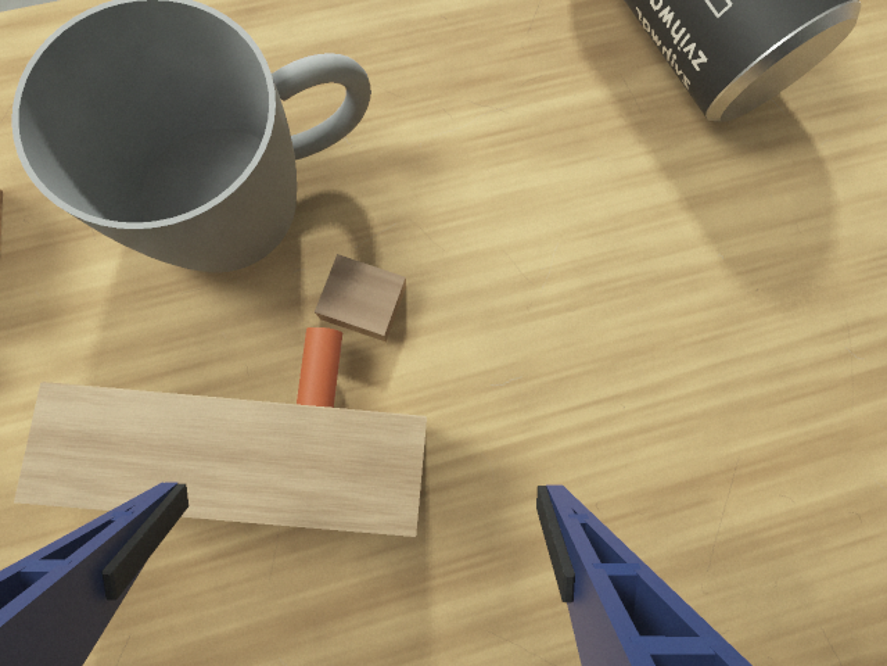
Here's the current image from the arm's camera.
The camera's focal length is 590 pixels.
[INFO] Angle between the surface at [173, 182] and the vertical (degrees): 90 degrees
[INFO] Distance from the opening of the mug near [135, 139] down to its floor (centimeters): 7 centimeters
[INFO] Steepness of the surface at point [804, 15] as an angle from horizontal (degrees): 16 degrees
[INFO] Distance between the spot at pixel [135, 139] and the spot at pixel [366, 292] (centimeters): 12 centimeters
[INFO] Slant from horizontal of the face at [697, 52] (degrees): 80 degrees
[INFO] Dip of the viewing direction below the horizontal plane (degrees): 79 degrees
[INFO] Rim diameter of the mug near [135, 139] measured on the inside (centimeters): 8 centimeters
